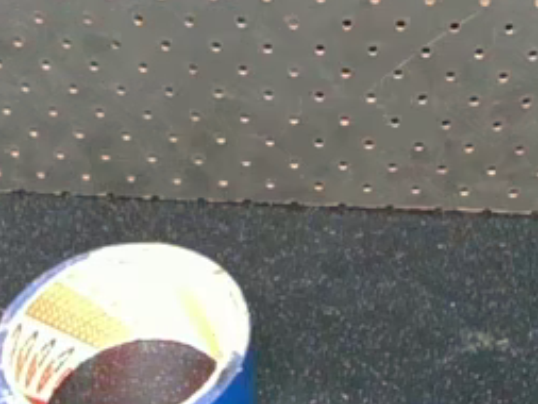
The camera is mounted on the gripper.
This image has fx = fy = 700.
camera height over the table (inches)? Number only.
9.1
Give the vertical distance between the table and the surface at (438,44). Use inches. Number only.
3.7
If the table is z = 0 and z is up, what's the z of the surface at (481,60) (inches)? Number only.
3.4
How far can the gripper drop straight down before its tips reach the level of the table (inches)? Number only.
6.1
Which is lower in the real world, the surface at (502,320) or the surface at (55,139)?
surface at (502,320)
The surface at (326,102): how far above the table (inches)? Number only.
2.5
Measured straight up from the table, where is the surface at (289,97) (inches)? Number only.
2.5
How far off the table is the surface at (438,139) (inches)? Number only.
1.7
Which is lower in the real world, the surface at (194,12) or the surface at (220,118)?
surface at (220,118)
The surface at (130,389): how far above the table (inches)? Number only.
0.0
